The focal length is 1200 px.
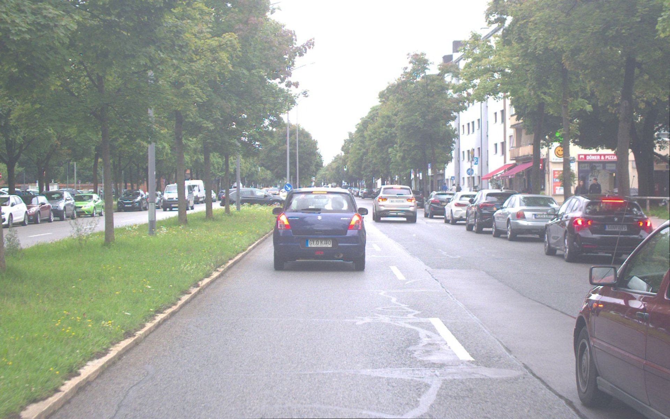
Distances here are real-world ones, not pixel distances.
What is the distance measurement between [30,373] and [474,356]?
4.18 meters

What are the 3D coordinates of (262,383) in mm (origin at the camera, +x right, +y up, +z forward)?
(-534, -1359, 9171)

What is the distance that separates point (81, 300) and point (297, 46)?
71.5 ft

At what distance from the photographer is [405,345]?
1138 centimetres

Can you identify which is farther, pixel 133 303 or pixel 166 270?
pixel 166 270

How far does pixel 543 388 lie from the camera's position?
29.8 feet

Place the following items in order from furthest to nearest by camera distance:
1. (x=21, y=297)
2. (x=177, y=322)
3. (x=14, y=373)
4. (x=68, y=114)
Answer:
(x=68, y=114), (x=21, y=297), (x=177, y=322), (x=14, y=373)

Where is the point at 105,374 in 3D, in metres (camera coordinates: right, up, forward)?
(-1.76, -1.30, 9.24)

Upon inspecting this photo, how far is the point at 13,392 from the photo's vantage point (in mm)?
7601

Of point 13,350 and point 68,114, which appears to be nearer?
point 13,350

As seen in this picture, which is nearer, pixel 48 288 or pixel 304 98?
pixel 48 288

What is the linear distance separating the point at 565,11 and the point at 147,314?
15.3 metres

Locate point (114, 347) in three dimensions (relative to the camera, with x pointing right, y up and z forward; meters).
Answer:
(-1.86, -1.20, 10.16)

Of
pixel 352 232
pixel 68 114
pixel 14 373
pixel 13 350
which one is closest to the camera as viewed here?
pixel 14 373

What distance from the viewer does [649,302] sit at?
23.0ft

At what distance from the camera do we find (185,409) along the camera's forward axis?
822cm

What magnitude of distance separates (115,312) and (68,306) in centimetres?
124

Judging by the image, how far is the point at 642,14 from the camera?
83.4ft

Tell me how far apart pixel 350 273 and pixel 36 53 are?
7.61m

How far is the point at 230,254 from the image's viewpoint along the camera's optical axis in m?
21.7

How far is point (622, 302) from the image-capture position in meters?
7.68

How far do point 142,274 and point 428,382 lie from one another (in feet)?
28.2

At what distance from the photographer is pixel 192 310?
14.5 metres
